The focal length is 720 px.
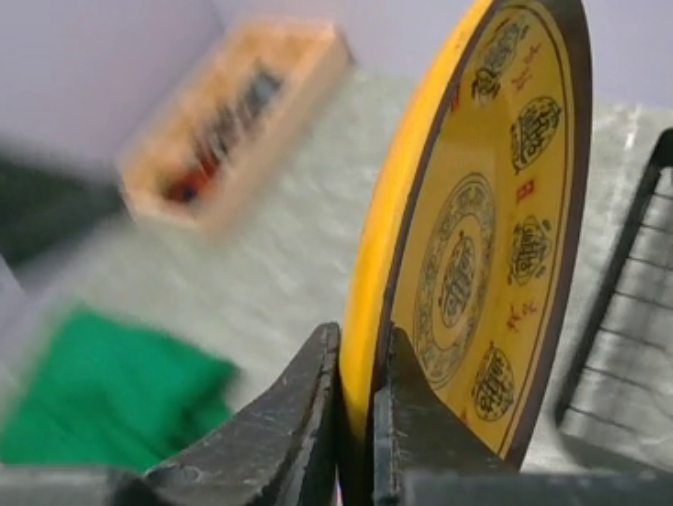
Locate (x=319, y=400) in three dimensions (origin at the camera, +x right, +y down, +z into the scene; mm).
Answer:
(-2, 21, 102)

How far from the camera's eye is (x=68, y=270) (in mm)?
885

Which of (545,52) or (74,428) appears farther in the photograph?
(74,428)

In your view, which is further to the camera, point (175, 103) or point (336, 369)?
point (175, 103)

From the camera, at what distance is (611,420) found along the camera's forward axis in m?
0.526

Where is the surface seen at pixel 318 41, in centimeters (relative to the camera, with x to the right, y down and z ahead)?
(-2.2, -26.1, 89.3)

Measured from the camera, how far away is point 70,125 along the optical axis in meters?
0.885

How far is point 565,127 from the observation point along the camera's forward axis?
0.665ft

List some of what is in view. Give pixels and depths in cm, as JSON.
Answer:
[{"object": "plate", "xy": [474, 231], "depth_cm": 19.3}]

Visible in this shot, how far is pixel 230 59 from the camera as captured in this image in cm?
93.0

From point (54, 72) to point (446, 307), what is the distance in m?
0.783

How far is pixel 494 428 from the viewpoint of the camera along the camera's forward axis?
20.8 cm

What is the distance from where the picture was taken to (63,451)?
27.62 inches

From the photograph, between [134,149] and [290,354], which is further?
[134,149]

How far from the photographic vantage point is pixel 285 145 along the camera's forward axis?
0.858 m

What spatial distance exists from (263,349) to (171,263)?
0.187 metres

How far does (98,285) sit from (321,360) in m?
0.776

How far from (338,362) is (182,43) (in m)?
0.937
